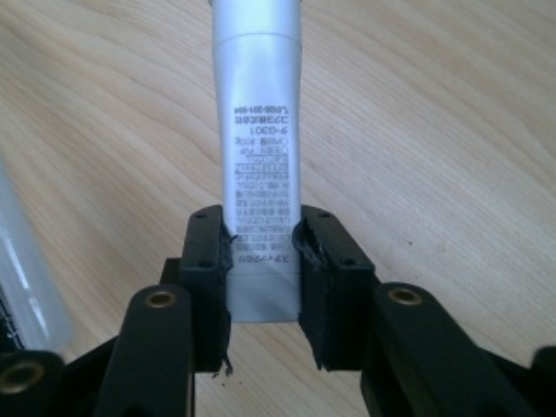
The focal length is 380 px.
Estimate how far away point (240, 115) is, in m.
0.089
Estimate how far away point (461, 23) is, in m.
0.220
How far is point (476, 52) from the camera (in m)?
0.215
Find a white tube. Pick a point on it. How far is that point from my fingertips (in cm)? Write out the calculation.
Where the fingertips would meet: pixel (256, 230), depth ≈ 11.2 cm
White tube: pixel (256, 32), depth ≈ 8.8 cm
Ahead = object depth - fingertip depth = 8.8 - 11.2 = -2.4 cm
Right of the fingertips ≈ -0.2 cm
Down from the fingertips ≈ -4.8 cm
Straight-line distance = √(ahead² + right² + down²) = √((-2.4)² + (-0.2)² + (-4.8)²) = 5.4 cm
